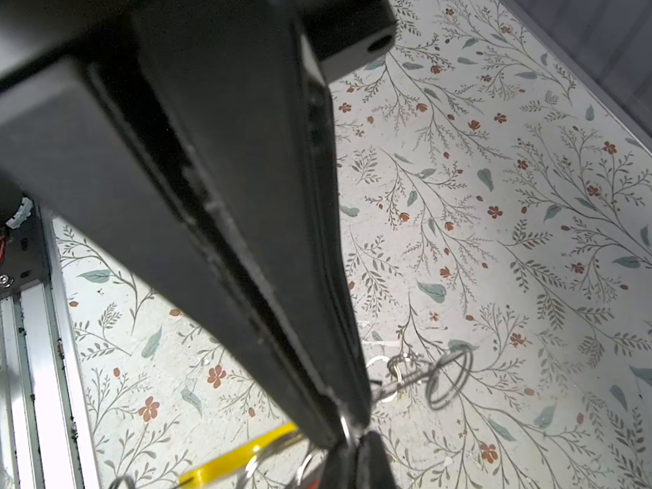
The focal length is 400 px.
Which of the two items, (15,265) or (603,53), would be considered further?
(603,53)

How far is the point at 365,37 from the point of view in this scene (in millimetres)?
96

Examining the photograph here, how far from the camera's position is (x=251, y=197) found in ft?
0.211

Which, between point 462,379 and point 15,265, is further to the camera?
point 15,265

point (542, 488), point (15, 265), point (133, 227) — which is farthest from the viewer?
point (15, 265)

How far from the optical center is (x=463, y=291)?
433mm

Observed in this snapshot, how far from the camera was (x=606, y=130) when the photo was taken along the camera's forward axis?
514 millimetres

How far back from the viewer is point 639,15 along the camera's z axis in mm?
483

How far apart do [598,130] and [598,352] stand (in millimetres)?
290

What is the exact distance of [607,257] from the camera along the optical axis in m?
0.441

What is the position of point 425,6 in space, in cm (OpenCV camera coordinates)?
(16.2, -36.4, 62.9)

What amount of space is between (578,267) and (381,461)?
0.450m

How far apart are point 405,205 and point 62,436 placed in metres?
0.400

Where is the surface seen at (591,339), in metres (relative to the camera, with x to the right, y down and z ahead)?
(0.277, 0.093, 0.405)

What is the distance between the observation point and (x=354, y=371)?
86 mm

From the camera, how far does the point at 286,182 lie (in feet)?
0.208

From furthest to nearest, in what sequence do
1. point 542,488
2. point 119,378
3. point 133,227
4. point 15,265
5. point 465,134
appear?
1. point 465,134
2. point 15,265
3. point 119,378
4. point 542,488
5. point 133,227

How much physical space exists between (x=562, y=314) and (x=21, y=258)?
581 mm

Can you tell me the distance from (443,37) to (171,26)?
2.098 feet

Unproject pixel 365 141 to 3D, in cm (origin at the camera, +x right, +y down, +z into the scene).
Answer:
(5.2, -12.7, 52.1)

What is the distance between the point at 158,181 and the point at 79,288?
458mm

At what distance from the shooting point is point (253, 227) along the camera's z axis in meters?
0.066

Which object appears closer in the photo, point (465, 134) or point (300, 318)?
point (300, 318)
